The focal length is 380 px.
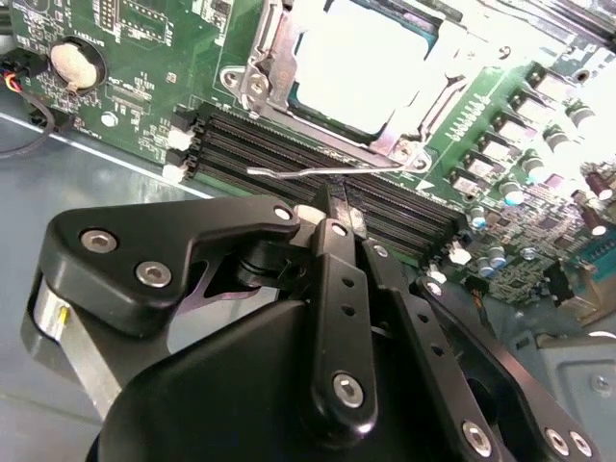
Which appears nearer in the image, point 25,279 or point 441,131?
point 25,279

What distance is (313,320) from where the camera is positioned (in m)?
0.077

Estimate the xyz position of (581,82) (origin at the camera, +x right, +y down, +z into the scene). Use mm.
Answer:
(106, -57, 145)

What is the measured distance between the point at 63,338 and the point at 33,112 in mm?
161

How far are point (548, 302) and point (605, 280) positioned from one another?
32 millimetres

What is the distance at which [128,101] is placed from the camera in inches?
7.11

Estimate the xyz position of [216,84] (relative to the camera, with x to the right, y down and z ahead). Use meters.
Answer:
(-0.040, -0.064, 0.168)

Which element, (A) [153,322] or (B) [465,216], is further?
(B) [465,216]

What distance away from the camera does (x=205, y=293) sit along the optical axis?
10.0 centimetres

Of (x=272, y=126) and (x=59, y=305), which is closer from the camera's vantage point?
(x=59, y=305)

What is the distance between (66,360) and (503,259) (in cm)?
19.9

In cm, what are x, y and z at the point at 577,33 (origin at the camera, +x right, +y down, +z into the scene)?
(9.6, -6.9, 13.4)

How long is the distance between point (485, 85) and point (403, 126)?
0.035 metres

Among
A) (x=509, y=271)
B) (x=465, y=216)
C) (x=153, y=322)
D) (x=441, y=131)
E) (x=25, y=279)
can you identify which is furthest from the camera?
(x=509, y=271)

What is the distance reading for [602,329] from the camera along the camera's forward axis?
0.187 metres

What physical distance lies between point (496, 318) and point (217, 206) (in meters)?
0.193

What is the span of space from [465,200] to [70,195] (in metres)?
0.188

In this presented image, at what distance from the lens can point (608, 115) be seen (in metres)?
0.152

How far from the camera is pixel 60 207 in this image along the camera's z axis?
6.59 inches

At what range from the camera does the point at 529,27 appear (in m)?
0.135

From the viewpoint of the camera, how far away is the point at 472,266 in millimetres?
220

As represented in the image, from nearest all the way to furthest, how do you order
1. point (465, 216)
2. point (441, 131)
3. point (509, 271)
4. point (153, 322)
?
1. point (153, 322)
2. point (441, 131)
3. point (465, 216)
4. point (509, 271)

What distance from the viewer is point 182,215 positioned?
90 mm
